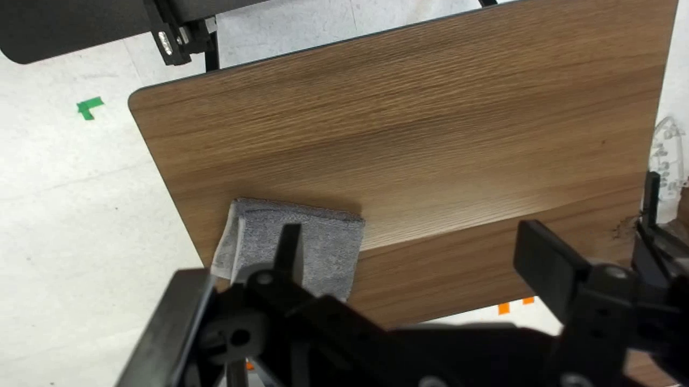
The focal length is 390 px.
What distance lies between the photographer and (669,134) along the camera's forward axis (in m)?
1.111

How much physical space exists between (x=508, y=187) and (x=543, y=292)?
1.353ft

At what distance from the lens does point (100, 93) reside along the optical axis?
3.361 feet

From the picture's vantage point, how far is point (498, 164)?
50.7 centimetres

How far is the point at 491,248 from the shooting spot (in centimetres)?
56.8

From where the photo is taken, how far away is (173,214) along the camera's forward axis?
1199 mm

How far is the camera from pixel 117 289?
1303 millimetres

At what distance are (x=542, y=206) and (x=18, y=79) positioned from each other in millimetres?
1221

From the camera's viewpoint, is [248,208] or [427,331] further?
[248,208]

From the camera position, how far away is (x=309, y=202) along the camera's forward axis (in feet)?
1.654

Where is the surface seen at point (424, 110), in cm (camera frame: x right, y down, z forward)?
(9.2, -10.0, 46.3)

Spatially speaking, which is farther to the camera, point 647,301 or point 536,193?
point 536,193

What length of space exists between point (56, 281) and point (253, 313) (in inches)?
58.97

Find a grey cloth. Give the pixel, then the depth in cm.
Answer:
[331, 242], 51.0 cm

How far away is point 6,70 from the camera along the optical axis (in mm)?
981

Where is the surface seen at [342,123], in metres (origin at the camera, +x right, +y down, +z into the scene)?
(-0.005, -0.083, 0.460)

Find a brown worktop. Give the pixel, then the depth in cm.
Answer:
(430, 134), 47.7 cm

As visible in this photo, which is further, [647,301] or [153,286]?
[153,286]

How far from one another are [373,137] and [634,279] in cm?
37.3
